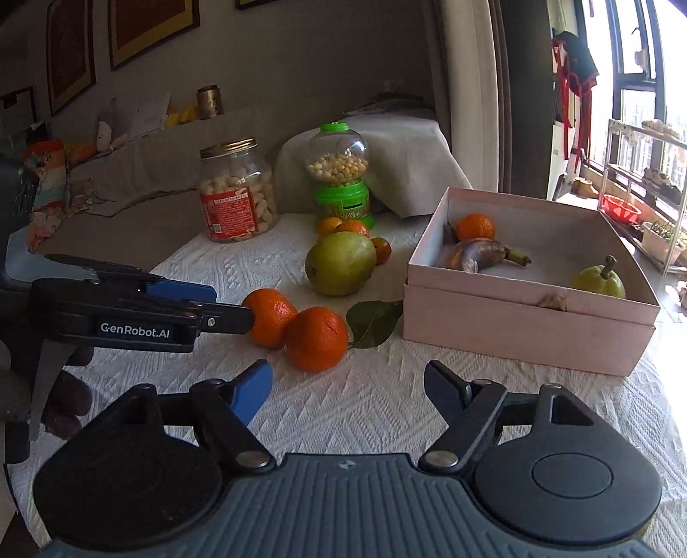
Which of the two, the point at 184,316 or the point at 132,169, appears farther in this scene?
the point at 132,169

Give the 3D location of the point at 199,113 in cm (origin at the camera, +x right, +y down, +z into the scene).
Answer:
(-60.2, -72.9, 107.2)

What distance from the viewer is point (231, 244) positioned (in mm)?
442

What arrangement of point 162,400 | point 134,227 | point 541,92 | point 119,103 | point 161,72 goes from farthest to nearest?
point 119,103
point 161,72
point 134,227
point 541,92
point 162,400

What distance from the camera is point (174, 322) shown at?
0.133 meters

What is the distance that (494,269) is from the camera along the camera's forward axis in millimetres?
315

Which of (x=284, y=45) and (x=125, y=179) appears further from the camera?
(x=125, y=179)

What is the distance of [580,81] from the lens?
0.875 m

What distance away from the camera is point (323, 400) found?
20.9 cm

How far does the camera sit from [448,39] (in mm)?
431

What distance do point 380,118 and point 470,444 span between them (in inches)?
25.33

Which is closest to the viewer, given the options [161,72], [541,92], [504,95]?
[504,95]

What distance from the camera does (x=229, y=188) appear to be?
0.415m

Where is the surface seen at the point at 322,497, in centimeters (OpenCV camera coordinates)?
(-0.4, 3.6, 4.7)

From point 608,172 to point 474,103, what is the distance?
8.092ft

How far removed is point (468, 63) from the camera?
44.7 centimetres

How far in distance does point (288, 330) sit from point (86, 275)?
0.486 ft

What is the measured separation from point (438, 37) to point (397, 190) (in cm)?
39.0

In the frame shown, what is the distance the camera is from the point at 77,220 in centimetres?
116.5

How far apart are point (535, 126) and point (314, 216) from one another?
0.782 m

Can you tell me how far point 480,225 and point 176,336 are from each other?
31.3 cm

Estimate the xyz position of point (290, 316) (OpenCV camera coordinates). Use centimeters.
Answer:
(-4.3, 2.0, 24.4)
